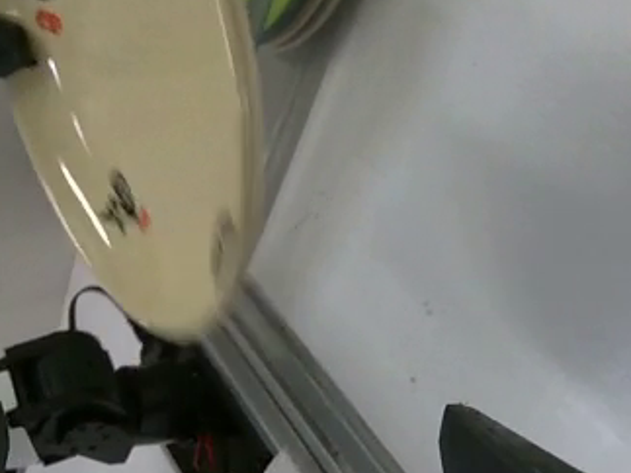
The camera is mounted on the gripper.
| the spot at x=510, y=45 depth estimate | 388 millimeters. |
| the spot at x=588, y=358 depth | 340 millimeters. |
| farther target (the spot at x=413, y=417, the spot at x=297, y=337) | The spot at x=297, y=337. |
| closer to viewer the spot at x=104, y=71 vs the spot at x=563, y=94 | The spot at x=104, y=71. |
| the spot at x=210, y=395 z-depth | 575 millimeters. |
